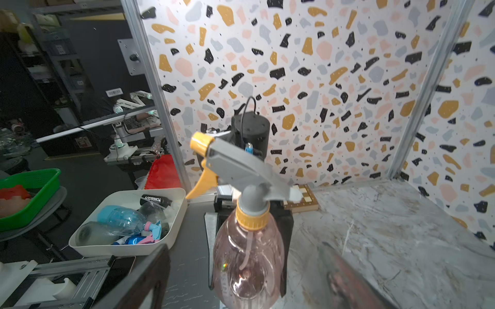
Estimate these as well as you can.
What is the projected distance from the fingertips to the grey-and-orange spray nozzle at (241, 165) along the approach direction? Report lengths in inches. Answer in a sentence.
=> Projected onto the approach axis, the distance from the fingertips to the grey-and-orange spray nozzle at (241, 165) comes to 1.8 in.
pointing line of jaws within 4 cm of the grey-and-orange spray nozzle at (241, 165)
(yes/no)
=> yes
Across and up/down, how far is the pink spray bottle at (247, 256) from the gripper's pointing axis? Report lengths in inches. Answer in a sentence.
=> Aligning the claw with the pink spray bottle at (247, 256) in gripper coordinates takes 0.1 in to the right and 2.2 in down.
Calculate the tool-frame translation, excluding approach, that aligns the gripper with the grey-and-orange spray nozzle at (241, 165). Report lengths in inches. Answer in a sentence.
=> To line the gripper up with the grey-and-orange spray nozzle at (241, 165) in its own frame, it should move 0.1 in to the left and 1.0 in up.
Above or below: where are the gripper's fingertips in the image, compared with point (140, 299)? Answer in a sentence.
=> In the image, the gripper's fingertips are above point (140, 299).
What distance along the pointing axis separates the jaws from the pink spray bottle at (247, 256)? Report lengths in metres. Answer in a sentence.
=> Along the gripper's pointing direction, the pink spray bottle at (247, 256) lies ahead of the fingertips by 0.036 m.
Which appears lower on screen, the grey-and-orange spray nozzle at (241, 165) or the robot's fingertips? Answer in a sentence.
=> The robot's fingertips are lower in the image.
